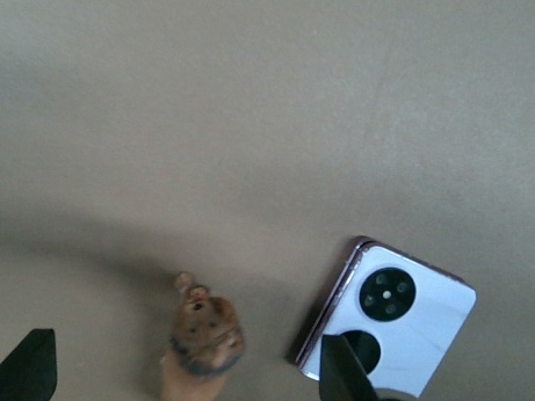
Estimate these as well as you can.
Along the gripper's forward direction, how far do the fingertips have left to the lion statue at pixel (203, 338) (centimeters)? 3.0 cm
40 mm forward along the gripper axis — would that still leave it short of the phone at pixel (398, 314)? Yes
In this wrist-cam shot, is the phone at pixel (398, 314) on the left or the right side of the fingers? Right
